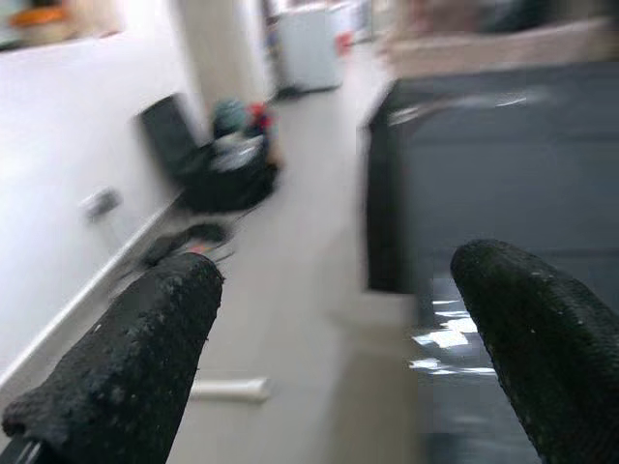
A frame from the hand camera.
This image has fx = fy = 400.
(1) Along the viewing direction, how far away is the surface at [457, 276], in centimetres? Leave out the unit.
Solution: 9.8
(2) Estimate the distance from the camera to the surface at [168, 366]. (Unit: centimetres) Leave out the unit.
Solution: 7.1
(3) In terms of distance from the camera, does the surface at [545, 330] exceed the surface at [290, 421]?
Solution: nope
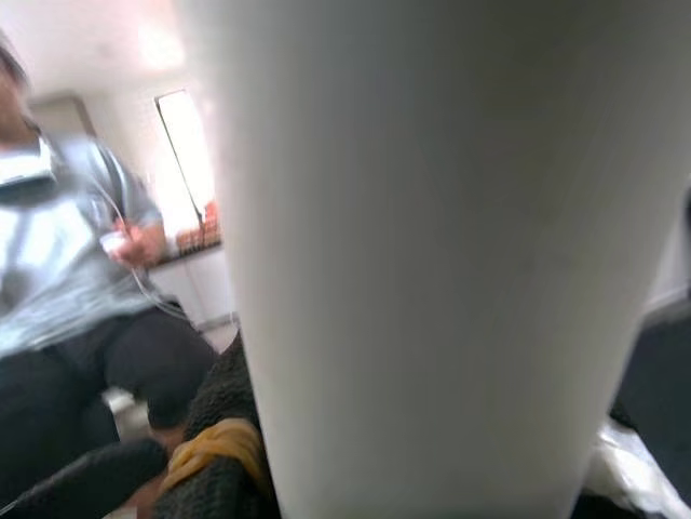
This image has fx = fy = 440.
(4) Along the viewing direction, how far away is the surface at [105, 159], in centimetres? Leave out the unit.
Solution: 113.0
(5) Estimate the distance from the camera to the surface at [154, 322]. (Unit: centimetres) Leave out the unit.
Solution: 97.4
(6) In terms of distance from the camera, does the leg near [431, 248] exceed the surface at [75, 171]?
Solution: nope
